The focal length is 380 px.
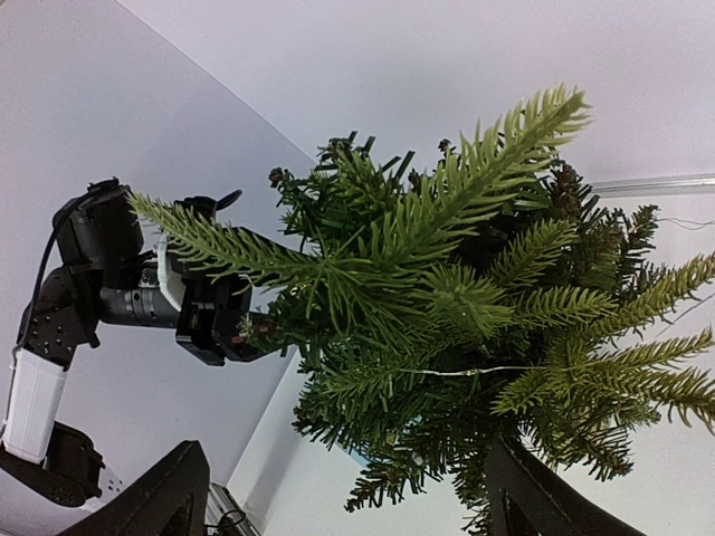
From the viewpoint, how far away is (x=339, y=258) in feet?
0.321

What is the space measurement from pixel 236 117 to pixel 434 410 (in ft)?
2.418

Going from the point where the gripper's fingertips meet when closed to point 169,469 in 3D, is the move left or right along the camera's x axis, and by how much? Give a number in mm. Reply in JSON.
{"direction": "left", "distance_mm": 42}

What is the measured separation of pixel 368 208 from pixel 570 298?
0.081m

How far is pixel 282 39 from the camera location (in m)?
0.550

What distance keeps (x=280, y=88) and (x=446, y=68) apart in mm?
335

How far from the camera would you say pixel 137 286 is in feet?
0.893

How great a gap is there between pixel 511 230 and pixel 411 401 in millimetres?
95

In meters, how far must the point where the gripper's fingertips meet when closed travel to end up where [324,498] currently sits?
0.537

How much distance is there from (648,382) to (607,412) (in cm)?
4.9

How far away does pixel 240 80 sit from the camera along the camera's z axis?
69.4 centimetres

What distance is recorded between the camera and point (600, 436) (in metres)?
0.130

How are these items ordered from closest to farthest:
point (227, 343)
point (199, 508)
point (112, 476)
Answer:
point (199, 508) < point (227, 343) < point (112, 476)

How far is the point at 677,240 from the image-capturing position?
35.1cm

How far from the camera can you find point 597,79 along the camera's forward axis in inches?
14.28

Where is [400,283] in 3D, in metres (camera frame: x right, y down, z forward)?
(0.013, 0.004, 0.099)

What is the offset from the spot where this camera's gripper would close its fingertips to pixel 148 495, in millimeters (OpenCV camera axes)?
(-42, -4, -29)

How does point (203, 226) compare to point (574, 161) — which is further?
point (574, 161)

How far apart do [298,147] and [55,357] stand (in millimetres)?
679

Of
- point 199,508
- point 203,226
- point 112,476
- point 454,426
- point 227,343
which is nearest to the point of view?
point 199,508

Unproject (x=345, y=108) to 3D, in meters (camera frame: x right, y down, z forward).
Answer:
(-0.007, -0.288, 0.653)

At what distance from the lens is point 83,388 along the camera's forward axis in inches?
22.54

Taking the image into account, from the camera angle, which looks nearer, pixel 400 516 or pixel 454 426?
pixel 454 426

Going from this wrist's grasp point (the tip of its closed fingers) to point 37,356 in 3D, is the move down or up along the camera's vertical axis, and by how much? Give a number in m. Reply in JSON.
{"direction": "down", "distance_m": 0.027}

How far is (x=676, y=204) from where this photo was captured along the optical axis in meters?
0.370

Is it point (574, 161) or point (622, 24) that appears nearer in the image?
point (622, 24)

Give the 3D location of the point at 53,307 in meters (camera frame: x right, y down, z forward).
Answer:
(-0.246, 0.032, 0.252)
